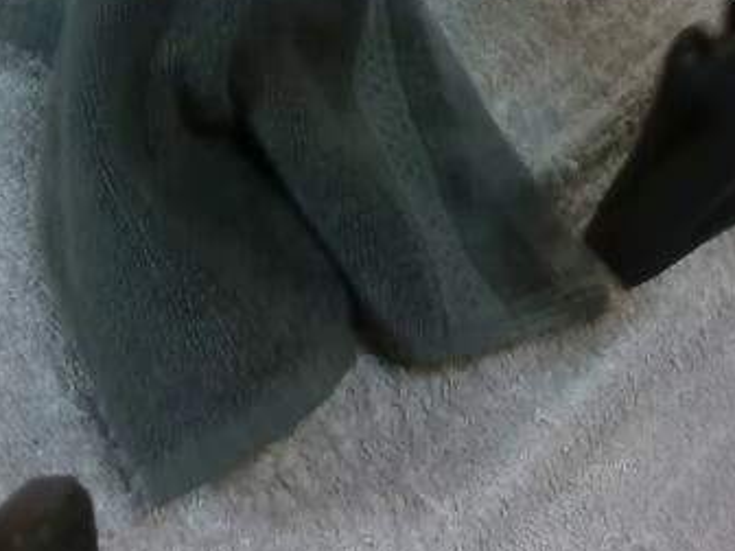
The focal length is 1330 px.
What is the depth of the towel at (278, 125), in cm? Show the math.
Real span ≈ 14.9 cm
Edge pixels: (40, 228), (452, 51)
Span in pixels = sqrt((452 - 40)^2 + (228 - 51)^2) = 448 px
Distance = focal length * real span / span in pixels = 1330 * 14.9 / 448 = 44.2 cm
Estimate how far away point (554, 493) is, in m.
0.391
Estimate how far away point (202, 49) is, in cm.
39.2
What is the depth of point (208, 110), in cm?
39.8
